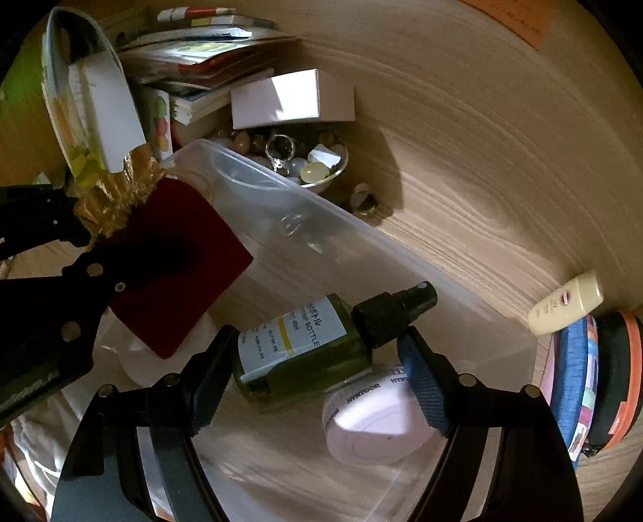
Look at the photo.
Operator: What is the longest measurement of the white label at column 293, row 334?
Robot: 4.1 centimeters.
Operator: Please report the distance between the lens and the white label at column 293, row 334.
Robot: 9.1 centimeters.
